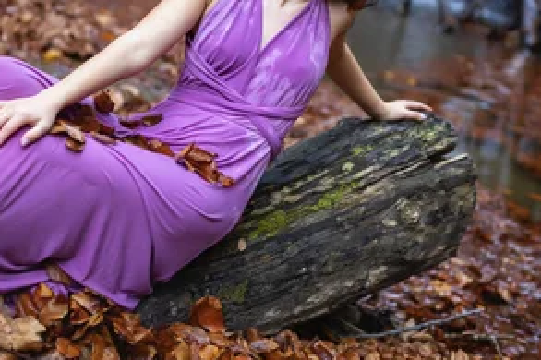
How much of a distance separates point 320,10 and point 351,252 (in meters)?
1.04

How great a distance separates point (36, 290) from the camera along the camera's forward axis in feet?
8.57

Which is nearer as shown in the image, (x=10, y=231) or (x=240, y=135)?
(x=10, y=231)

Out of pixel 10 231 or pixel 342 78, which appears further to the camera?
pixel 342 78

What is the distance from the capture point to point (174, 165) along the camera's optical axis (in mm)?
2755

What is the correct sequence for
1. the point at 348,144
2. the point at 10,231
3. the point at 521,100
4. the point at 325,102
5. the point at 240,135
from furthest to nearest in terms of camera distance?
the point at 521,100
the point at 325,102
the point at 348,144
the point at 240,135
the point at 10,231

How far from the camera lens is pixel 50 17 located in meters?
6.65

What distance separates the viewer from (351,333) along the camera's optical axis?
381 centimetres

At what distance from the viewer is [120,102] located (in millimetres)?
5111

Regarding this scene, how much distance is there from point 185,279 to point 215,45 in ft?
3.11

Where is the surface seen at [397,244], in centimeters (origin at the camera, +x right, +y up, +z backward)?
(55, -28, -339)

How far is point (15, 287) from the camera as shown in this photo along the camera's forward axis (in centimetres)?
257

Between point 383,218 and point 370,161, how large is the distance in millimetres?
256

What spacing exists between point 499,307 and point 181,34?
280 cm

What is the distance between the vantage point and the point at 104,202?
2589 mm

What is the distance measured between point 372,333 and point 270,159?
1.27 m

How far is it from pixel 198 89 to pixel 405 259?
3.96 ft

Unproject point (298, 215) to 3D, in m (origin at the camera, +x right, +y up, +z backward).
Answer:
(0.11, -0.15, -3.24)

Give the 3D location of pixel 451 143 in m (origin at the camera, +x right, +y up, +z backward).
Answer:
(0.81, 0.17, -3.49)

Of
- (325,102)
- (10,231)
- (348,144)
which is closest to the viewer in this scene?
(10,231)

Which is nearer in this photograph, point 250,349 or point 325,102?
point 250,349

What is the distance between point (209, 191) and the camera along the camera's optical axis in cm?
279

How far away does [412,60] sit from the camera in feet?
31.2
